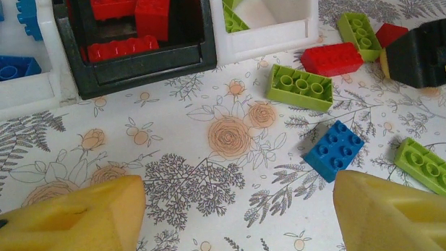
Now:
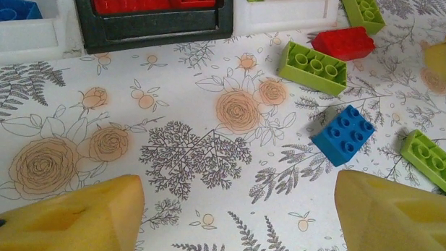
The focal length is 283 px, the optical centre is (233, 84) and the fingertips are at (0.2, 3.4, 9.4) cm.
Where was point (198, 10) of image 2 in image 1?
[181, 47]
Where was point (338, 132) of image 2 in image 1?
[326, 149]
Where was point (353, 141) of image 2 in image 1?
[342, 157]
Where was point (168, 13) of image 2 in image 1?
[153, 53]
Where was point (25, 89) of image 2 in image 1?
[29, 138]
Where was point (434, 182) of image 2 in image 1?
[431, 189]
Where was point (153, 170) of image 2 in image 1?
[151, 203]
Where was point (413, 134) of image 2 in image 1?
[405, 143]
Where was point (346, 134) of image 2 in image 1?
[335, 150]
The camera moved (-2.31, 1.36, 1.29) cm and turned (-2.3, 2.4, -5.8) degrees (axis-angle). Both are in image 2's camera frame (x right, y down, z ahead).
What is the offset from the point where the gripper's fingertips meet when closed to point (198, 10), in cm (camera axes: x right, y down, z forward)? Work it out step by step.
Same point in image 1: (181, 47)
Lens distortion: small
Without the rotation = (181, 47) rotated by (2.3, -2.4, 5.8) degrees = (173, 29)
Shift in x = 173 − 198 = -25 px
Pixels from centre = 173 − 233 = -60 px
Depth = (focal length × move right − pixels from centre × move ahead) / shift = (283 × (-2.31) − (-60) × 1.29) / (-25) = (-653.73 − (-77.4)) / (-25) = -576.33 / (-25) = 23.1 cm
Right of the camera = (x − centre x) × depth / focal length = (198 − 233) × 23.1 / 283 = -2.9 cm
Down from the camera = (y − centre y) × depth / focal length = (10 − 84) × 23.1 / 283 = -6.0 cm
Offset = (right, down, depth) − fingertips = (-2.9, -6.0, 23.1) − (0.2, 3.4, 9.4) = (-3.1, -9.4, 13.7) cm
Would the fingertips close on that exact spot? no
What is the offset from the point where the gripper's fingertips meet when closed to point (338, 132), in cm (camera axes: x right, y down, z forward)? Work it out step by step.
Same point in image 1: (326, 149)
Lens distortion: small
Without the rotation = (326, 149) rotated by (2.3, -2.4, 5.8) degrees = (306, 145)
Shift in x = 306 − 338 = -32 px
Pixels from centre = 306 − 233 = 73 px
Depth = (focal length × move right − pixels from centre × move ahead) / shift = (283 × (-2.31) − 73 × 1.29) / (-32) = (-653.73 − 94.17) / (-32) = -747.9 / (-32) = 23.4 cm
Right of the camera = (x − centre x) × depth / focal length = (338 − 233) × 23.4 / 283 = 8.7 cm
Down from the camera = (y − centre y) × depth / focal length = (132 − 84) × 23.4 / 283 = 4.0 cm
Offset = (right, down, depth) − fingertips = (8.7, 4.0, 23.4) − (0.2, 3.4, 9.4) = (8.5, 0.6, 14.0) cm
Would the fingertips close on that exact spot? no
